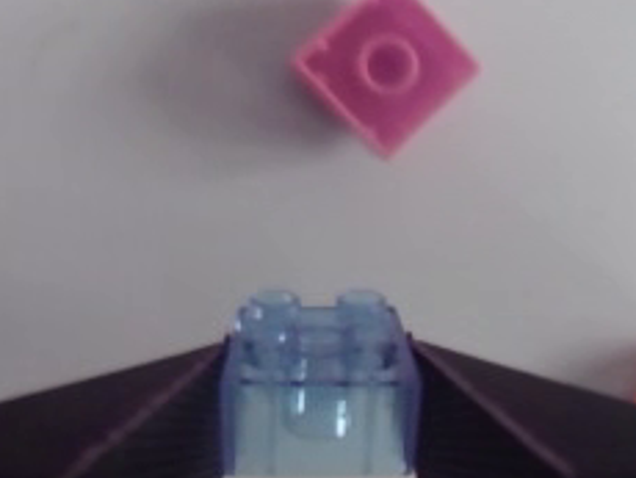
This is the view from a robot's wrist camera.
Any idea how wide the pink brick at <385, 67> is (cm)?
3.2
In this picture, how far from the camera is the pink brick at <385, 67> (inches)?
5.6
